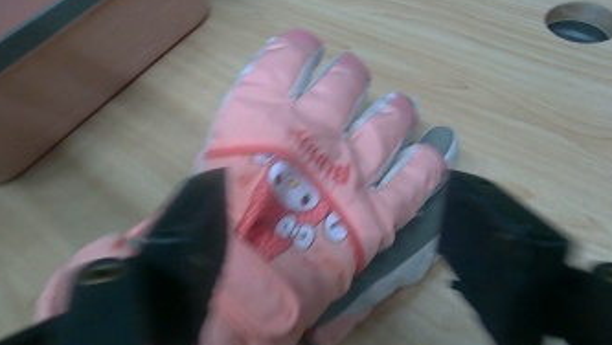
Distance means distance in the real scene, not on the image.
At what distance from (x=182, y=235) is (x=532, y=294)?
2.38 inches

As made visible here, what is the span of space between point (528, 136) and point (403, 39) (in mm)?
124

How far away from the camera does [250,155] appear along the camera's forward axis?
16.1 cm

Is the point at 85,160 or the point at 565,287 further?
the point at 85,160

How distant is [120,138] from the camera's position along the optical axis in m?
0.303

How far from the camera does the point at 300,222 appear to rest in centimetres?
16.2

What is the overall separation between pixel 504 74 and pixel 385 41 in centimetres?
9.3

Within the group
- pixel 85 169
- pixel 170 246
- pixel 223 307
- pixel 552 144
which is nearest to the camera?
pixel 170 246

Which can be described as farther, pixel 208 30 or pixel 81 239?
pixel 208 30

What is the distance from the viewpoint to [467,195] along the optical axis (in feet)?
0.281

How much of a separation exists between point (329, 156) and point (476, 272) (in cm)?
9.9

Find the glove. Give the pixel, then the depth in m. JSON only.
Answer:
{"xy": [302, 182], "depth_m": 0.165}

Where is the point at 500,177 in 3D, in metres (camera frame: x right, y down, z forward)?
(0.117, 0.003, 0.242)

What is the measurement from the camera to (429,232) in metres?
0.200

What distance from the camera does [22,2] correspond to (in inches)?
15.58

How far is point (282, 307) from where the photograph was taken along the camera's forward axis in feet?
0.464

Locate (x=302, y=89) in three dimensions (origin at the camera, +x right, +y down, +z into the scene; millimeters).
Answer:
(-2, -39, 189)

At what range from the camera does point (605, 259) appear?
0.679 ft
